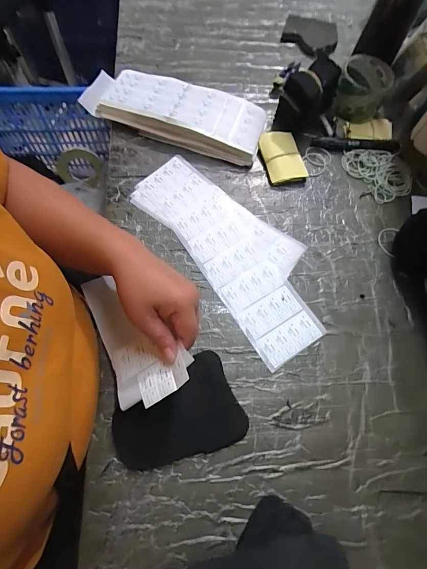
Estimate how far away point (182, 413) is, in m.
0.378
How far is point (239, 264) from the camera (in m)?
0.468
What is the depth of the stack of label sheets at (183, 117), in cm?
55.0
